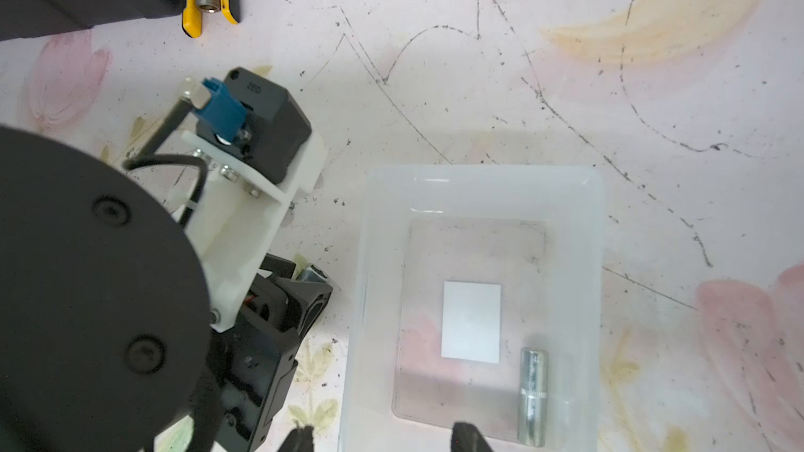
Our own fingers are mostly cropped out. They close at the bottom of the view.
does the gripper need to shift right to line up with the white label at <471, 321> yes
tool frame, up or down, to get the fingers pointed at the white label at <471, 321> down
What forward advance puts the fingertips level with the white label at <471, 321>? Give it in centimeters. ~12 cm
